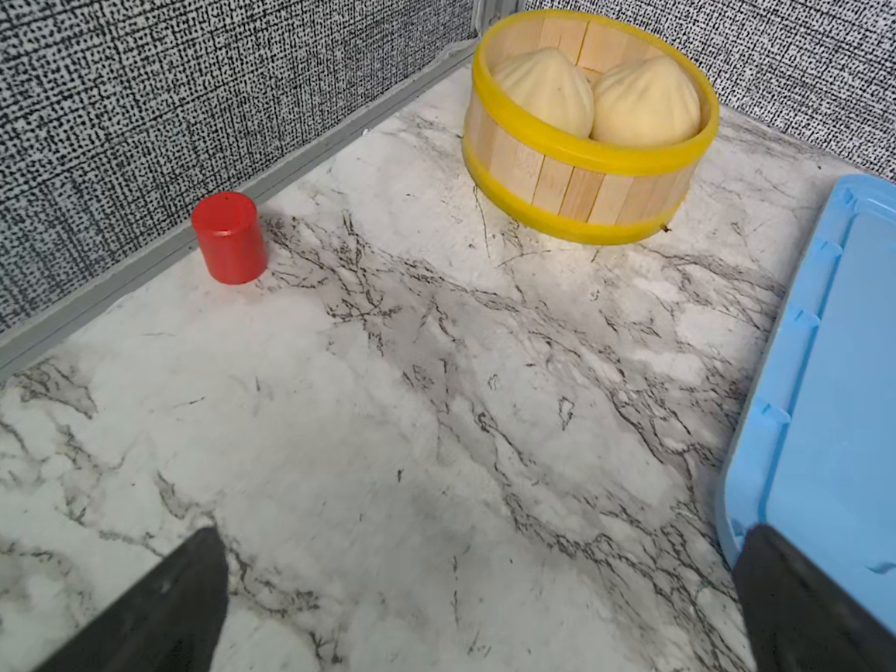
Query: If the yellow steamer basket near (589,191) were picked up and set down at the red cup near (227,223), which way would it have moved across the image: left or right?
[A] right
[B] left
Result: B
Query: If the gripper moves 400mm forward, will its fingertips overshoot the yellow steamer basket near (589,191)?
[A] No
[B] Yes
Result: B
